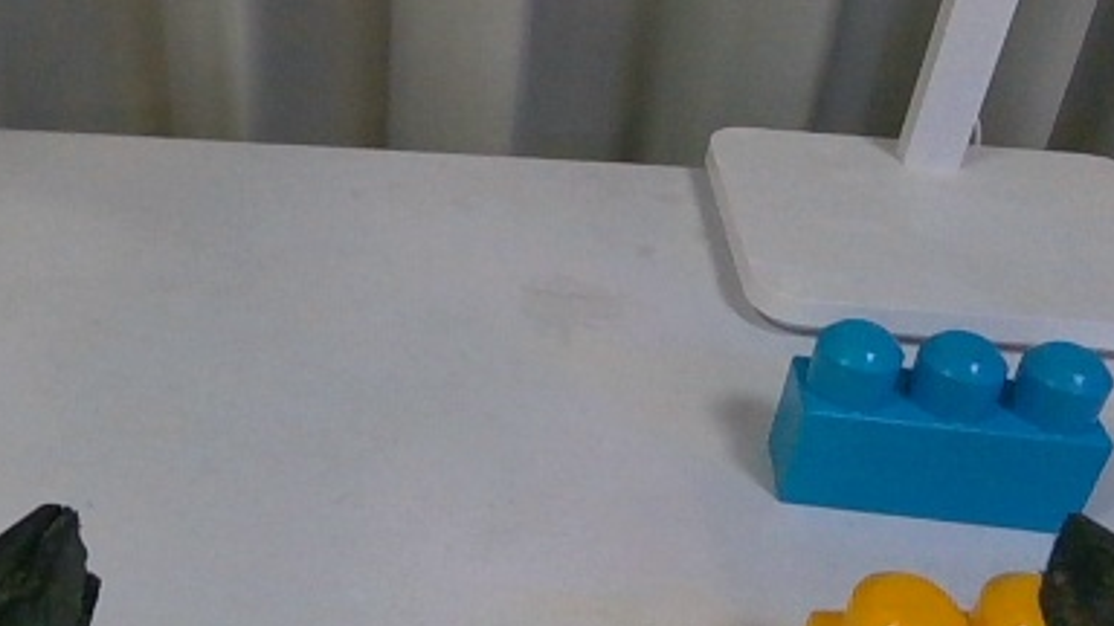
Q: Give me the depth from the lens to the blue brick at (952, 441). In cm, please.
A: 36.6 centimeters
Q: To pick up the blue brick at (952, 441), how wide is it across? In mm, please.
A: 62 millimeters
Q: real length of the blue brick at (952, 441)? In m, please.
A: 0.102 meters
